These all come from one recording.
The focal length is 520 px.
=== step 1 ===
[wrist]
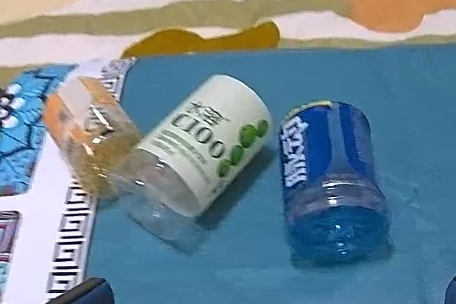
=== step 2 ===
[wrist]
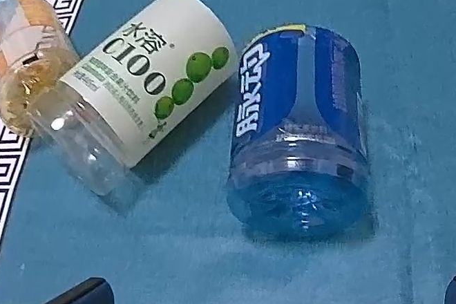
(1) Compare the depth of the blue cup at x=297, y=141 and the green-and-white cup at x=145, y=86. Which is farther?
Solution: The green-and-white cup
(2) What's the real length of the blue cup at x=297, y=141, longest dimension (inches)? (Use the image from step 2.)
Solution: 4.1 inches
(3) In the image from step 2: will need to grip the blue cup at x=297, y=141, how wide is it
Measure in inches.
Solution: 2.3 inches
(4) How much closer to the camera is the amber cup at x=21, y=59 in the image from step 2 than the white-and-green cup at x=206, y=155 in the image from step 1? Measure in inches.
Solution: 2.5 inches
